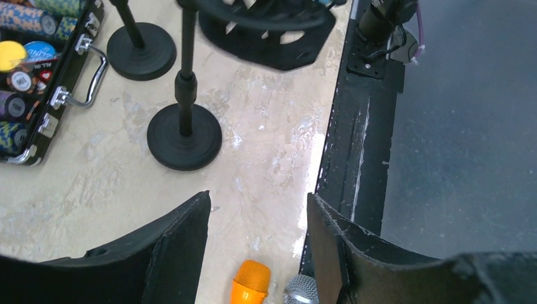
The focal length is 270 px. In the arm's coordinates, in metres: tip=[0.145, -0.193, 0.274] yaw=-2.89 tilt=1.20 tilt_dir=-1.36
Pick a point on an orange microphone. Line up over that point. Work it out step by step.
Orange microphone: pixel (252, 278)
Where the gripper would land: (247, 234)
Error right in the picture ≈ 0.007 m
Error up in the picture ≈ -0.057 m
Picture right, in the arm's axes = (cos(yaw), sin(yaw)) = (cos(-2.89), sin(-2.89)) = (-0.969, -0.249)
Picture up, in the arm's axes = (-sin(yaw), cos(yaw)) = (0.249, -0.969)
Move = error right × picture right + error up × picture up = 0.007 × (-0.969, -0.249) + (-0.057) × (0.249, -0.969) = (-0.021, 0.053) m
New position = tip + move = (0.145, -0.193) + (-0.021, 0.053) = (0.124, -0.140) m
Distance to move = √((-0.021)² + 0.053²) = 0.057 m
Lined up already (within 0.02 m)? 0.057 ≥ 0.02, so no
